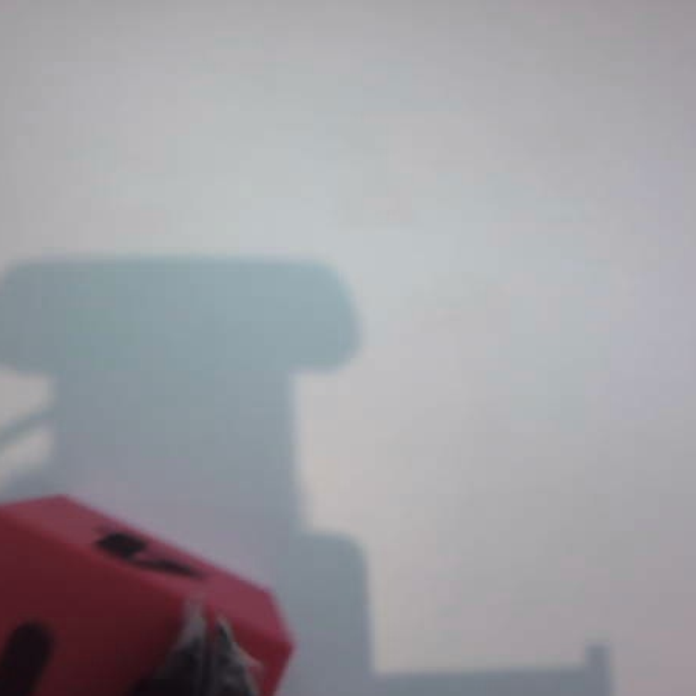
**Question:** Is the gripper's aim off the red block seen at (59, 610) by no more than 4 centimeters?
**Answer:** yes

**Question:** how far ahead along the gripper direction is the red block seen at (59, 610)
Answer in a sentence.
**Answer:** The forward distance from the fingertips along the gripper's pointing direction to the red block seen at (59, 610) is 0.9 centimeters.

